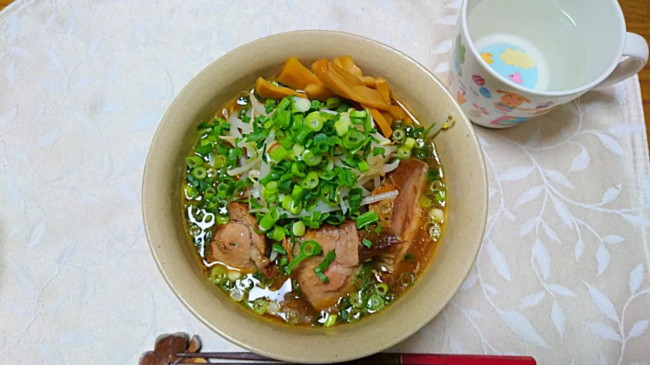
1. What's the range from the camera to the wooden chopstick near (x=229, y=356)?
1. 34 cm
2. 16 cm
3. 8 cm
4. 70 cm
1.
